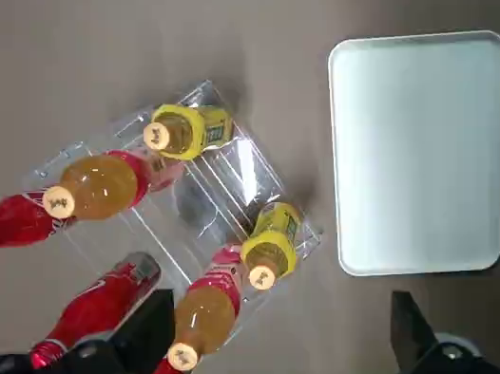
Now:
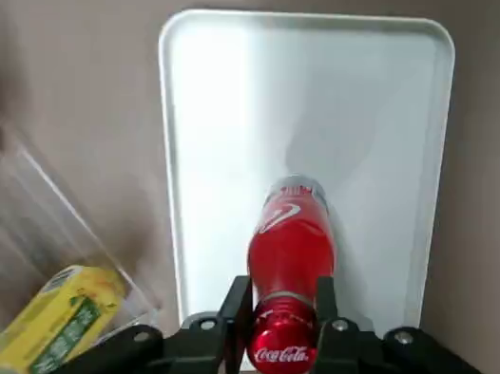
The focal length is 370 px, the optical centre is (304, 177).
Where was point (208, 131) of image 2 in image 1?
[354, 112]
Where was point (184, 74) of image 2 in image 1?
[340, 78]
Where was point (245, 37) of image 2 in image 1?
[375, 53]
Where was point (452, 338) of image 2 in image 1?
out of view
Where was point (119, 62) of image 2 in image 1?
[302, 75]
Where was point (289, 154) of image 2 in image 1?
[404, 122]
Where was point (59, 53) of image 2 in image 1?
[268, 73]
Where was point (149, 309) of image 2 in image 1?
[315, 234]
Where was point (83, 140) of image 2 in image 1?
[279, 124]
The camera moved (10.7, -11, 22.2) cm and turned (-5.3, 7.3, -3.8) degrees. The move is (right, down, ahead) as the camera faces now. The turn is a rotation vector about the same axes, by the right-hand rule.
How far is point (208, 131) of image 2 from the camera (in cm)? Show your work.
Match in image 1: (354, 112)
Lens distortion: small
Without the rotation = (354, 112) rotated by (5.3, -7.3, 3.8) degrees = (312, 79)
Parallax in x = 312 - 208 = 104 px
Pixels from centre = 312 - 304 = 8 px
Depth = (focal length · move right - pixels from centre · move ahead) / parallax = (370 · 10.7 - 8 · 22.2) / 104 = (3959 - 177.6) / 104 = 3781.4 / 104 = 36.4 cm
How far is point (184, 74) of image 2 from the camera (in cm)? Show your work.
Match in image 1: (340, 78)
Lens distortion: small
Without the rotation = (340, 78) rotated by (5.3, -7.3, 3.8) degrees = (301, 42)
Parallax in x = 301 - 184 = 117 px
Pixels from centre = 301 - 304 = -3 px
Depth = (focal length · move right - pixels from centre · move ahead) / parallax = (370 · 10.7 - (-3) · 22.2) / 117 = (3959 - (-66.6)) / 117 = 4025.6 / 117 = 34.4 cm
